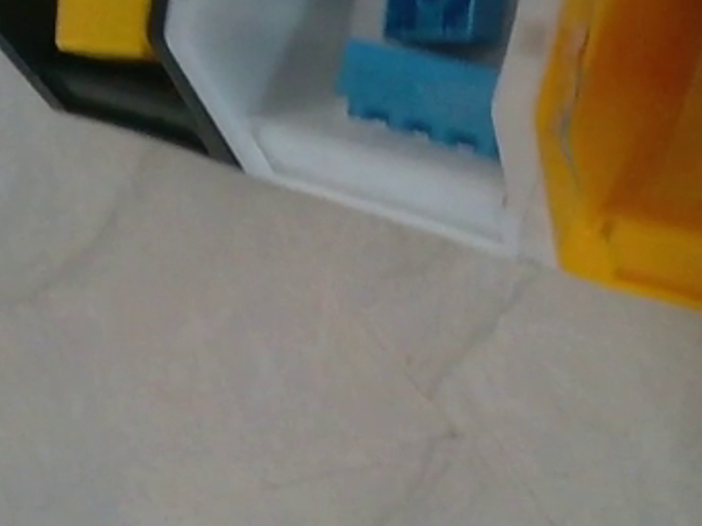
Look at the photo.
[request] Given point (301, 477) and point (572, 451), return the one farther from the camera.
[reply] point (301, 477)
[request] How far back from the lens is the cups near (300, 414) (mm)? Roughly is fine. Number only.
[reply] Not in frame
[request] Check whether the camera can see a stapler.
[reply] No
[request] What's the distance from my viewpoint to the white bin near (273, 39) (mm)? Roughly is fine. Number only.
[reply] 264
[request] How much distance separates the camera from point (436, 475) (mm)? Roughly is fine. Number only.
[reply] 295
